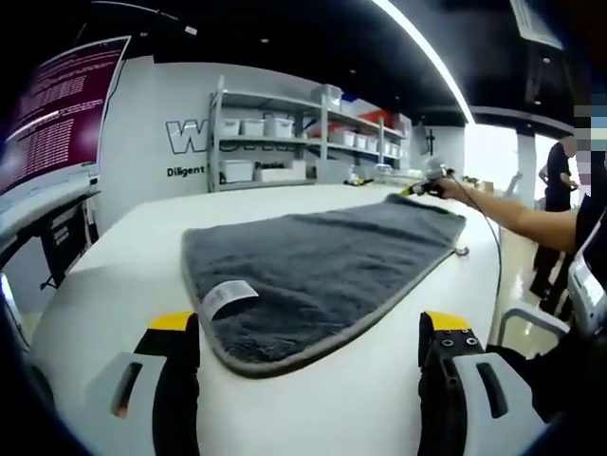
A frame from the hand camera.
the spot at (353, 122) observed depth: 3.262 metres
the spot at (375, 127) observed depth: 3.514 metres
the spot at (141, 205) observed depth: 0.717 metres
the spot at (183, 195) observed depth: 2.280 metres
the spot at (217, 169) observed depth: 1.949 metres
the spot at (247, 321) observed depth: 0.146 metres
